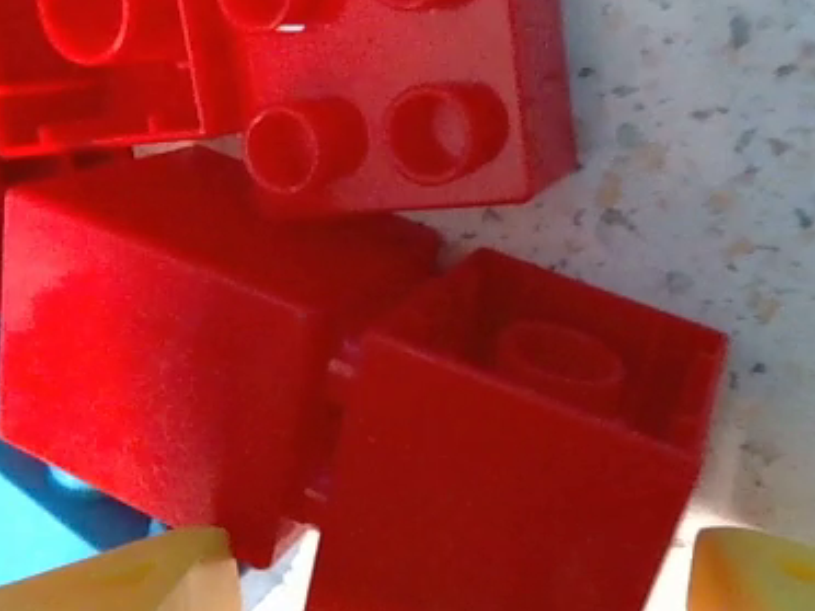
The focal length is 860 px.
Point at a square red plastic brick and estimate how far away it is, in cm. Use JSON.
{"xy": [518, 467], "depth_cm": 7.6}
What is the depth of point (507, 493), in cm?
7.7
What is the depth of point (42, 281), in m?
0.091
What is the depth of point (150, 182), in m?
0.097
